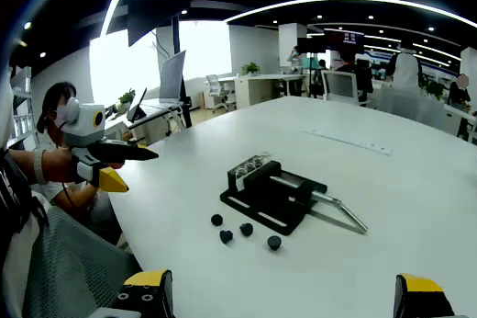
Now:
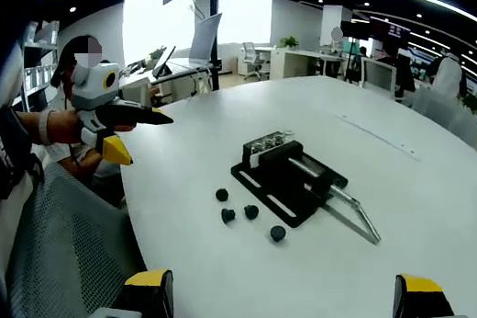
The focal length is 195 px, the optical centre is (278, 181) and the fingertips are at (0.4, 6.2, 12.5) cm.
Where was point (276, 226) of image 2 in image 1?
[271, 237]
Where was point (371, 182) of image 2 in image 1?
[349, 184]
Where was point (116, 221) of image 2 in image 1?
[121, 259]
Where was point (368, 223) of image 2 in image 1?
[353, 217]
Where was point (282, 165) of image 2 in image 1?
[265, 184]
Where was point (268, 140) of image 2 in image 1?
[249, 164]
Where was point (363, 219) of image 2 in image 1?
[348, 214]
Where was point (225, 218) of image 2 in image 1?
[223, 239]
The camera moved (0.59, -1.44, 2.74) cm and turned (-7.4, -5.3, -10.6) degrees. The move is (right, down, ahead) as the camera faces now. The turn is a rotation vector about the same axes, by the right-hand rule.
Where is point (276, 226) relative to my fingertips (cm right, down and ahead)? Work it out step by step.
In image 1: (271, 237)
Lens distortion: small
Without the rotation = (271, 237) rotated by (7.4, 5.3, 10.6) degrees = (281, 210)
Disparity in y = 210 - 226 = -16 px
Pixels from centre = 210 - 181 = 29 px
Depth = (focal length * move down - pixels from centre * move ahead) / disparity = (195 * (-1.44) - 29 * 2.74) / (-16) = (-280.8 - 79.46) / (-16) = -360.26 / (-16) = 22.5 cm
Right of the camera = (x - centre x) * depth / focal length = (276 - 278) * 22.5 / 195 = -0.2 cm
Down from the camera = (y - centre y) * depth / focal length = (226 - 181) * 22.5 / 195 = 5.2 cm
From the fingertips = (right, down, depth) - fingertips = (-0.2, 5.2, 22.5) - (0.4, 6.2, 12.5) = (-0.6, -1.0, 10.0) cm
Between the fingers? no
